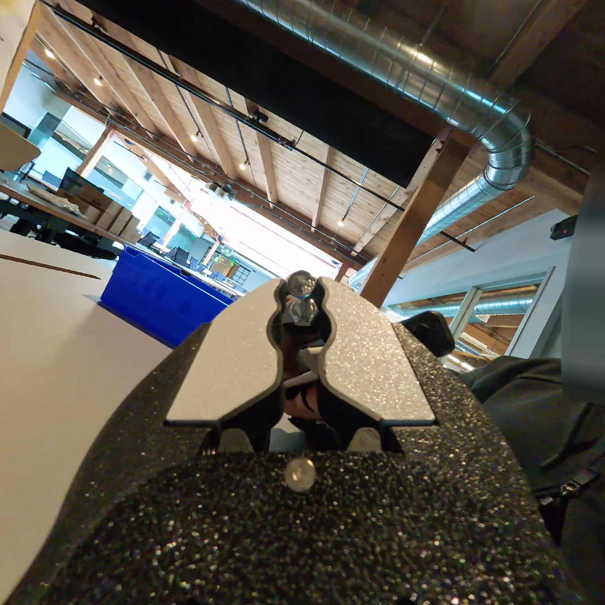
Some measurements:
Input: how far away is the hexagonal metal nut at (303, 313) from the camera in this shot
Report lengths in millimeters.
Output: Close to 149 mm.
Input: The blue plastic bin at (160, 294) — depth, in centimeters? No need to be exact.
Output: Looks like 43 cm.
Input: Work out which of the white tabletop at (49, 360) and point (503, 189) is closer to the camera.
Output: The closer one is the white tabletop at (49, 360).
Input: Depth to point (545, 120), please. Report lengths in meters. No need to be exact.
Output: The camera is 1.92 m from point (545, 120).
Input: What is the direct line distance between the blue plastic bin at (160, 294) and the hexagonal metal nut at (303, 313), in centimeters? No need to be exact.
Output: It's about 37 cm.
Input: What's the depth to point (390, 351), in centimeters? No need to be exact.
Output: Somewhere near 8 cm.
